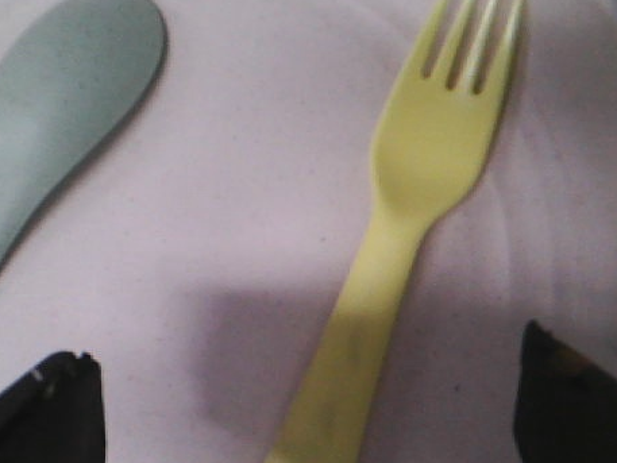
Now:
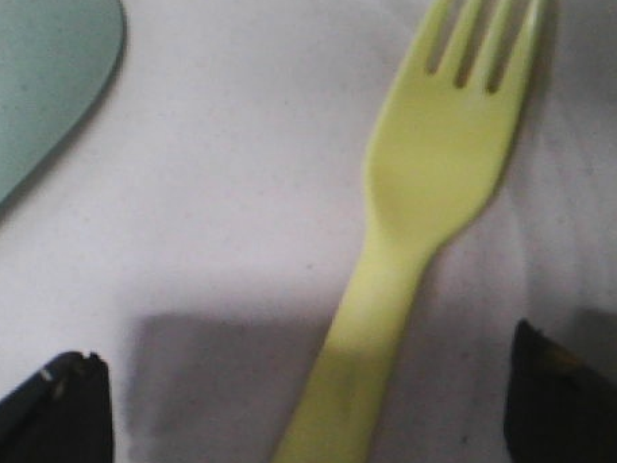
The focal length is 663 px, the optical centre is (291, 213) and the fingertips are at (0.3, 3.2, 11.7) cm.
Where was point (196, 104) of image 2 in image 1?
[226, 103]
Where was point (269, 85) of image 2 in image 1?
[288, 88]
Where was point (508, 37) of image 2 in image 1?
[490, 48]
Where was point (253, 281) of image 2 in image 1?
[274, 252]
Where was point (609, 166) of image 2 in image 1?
[575, 155]
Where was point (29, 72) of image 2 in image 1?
[85, 73]
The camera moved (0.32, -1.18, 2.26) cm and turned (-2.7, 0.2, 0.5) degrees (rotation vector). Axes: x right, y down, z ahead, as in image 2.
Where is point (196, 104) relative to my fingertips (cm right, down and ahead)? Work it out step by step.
Same point in image 1: (226, 103)
Lens distortion: small
With the camera's turn undone = (226, 103) rotated by (2.7, -0.2, -0.5) degrees = (222, 71)
Shift in y = 71 - 104 = -33 px
Pixels from centre = 71 - 213 = -142 px
Depth = (focal length × move down - pixels from centre × move ahead) / shift = (663 × (-1.18) - (-142) × 2.26) / (-33) = (-782.34 - (-320.92)) / (-33) = -461.42 / (-33) = 14.0 cm
Right of the camera = (x - centre x) × depth / focal length = (196 - 291) × 14.0 / 663 = -2.0 cm
Down from the camera = (y - centre y) × depth / focal length = (104 - 213) × 14.0 / 663 = -2.3 cm
Offset = (right, down, depth) - fingertips = (-2.0, -2.3, 14.0) - (0.3, 3.2, 11.7) = (-2.3, -5.5, 2.3) cm
Between the fingers? no
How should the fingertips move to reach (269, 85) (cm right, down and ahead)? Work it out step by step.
Same point in image 1: (288, 88)
Lens distortion: small
With the camera's turn undone = (288, 88) rotated by (2.7, -0.2, -0.5) degrees = (284, 55)
Shift in y = 55 - 85 = -30 px
Pixels from centre = 55 - 213 = -158 px
Depth = (focal length × move down - pixels from centre × move ahead) / shift = (663 × (-1.18) - (-158) × 2.26) / (-30) = (-782.34 - (-357.08)) / (-30) = -425.26 / (-30) = 14.2 cm
Right of the camera = (x - centre x) × depth / focal length = (269 - 291) × 14.2 / 663 = -0.5 cm
Down from the camera = (y - centre y) × depth / focal length = (85 - 213) × 14.2 / 663 = -2.7 cm
Offset = (right, down, depth) - fingertips = (-0.5, -2.7, 14.2) - (0.3, 3.2, 11.7) = (-0.8, -5.9, 2.5) cm
Between the fingers? no
